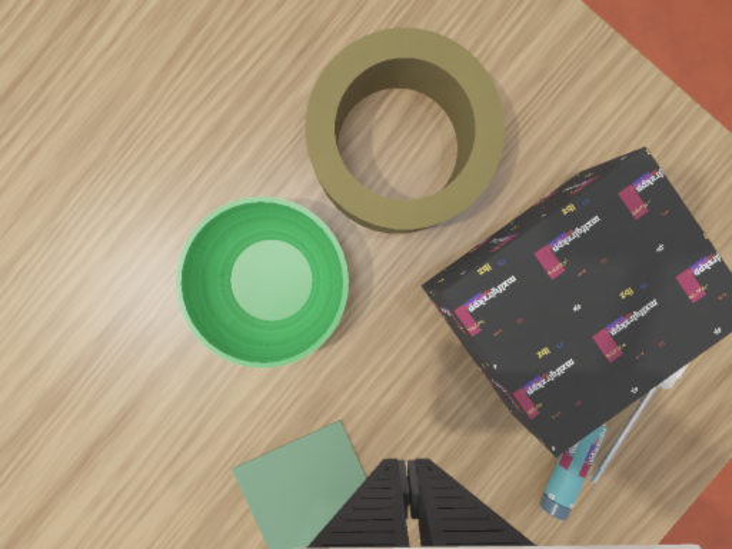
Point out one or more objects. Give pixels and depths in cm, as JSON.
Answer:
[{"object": "box", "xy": [588, 299], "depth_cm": 24.9}, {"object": "marker", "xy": [571, 475], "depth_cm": 30.9}, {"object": "bowl", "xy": [262, 282], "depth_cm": 31.4}, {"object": "tile", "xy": [300, 485], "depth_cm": 32.0}]

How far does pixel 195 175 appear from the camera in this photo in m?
0.32

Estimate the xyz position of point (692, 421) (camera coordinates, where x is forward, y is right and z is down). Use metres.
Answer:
(0.327, 0.213, 0.096)

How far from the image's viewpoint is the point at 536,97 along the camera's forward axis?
31.8cm

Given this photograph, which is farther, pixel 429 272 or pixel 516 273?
pixel 429 272

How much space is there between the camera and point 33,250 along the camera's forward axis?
314mm

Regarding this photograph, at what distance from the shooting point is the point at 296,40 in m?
0.31

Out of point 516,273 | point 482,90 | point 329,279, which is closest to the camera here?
point 516,273

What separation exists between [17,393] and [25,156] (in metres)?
0.15

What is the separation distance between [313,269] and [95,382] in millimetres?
156

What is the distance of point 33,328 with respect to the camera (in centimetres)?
31.6

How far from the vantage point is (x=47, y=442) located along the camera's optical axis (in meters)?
0.32

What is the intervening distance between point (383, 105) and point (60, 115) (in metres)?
0.20

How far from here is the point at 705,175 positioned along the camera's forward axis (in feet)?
1.06

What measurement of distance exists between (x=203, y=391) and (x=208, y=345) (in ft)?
0.17

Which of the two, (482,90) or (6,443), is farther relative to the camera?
(6,443)

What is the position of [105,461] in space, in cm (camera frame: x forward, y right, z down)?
(31.9, -16.6, 11.9)

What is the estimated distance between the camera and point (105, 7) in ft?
1.02
